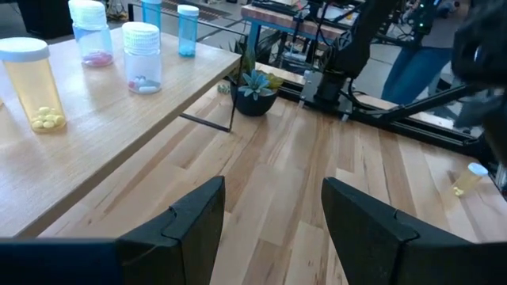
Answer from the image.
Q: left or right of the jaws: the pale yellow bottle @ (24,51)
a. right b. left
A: b
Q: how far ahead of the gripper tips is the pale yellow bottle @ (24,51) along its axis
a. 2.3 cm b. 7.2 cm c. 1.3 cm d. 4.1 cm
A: b
